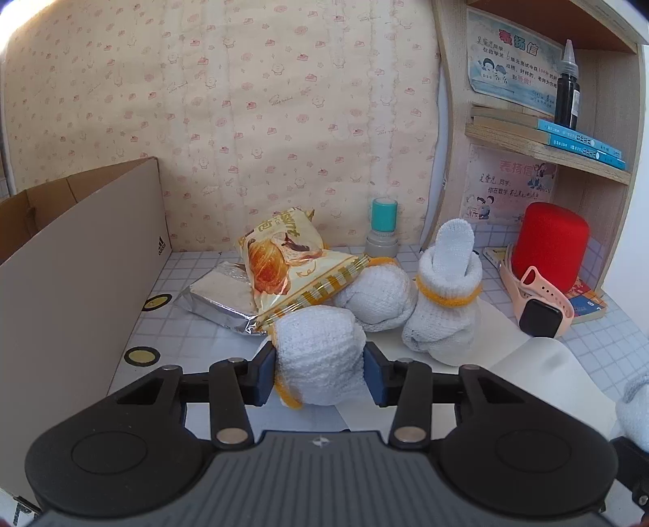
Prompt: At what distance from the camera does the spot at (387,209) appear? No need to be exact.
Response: 12 in

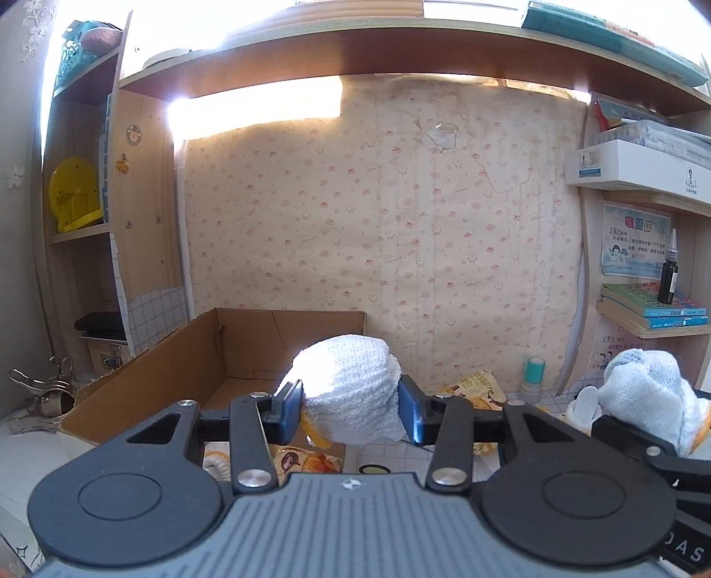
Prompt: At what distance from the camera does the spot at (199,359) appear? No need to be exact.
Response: 16 in

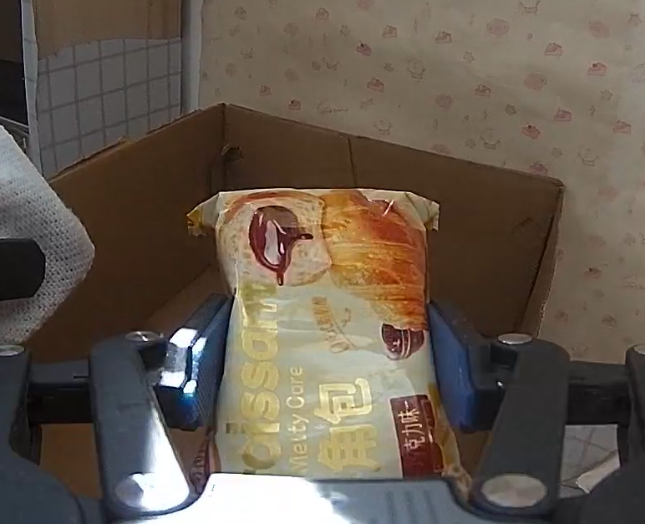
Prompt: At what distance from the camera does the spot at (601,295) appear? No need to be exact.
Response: 14 in

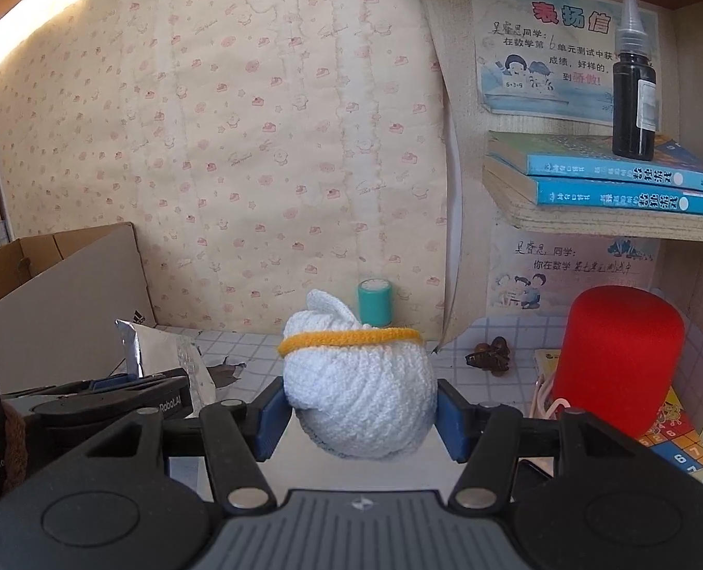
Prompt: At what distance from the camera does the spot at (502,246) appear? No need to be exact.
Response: 10 in

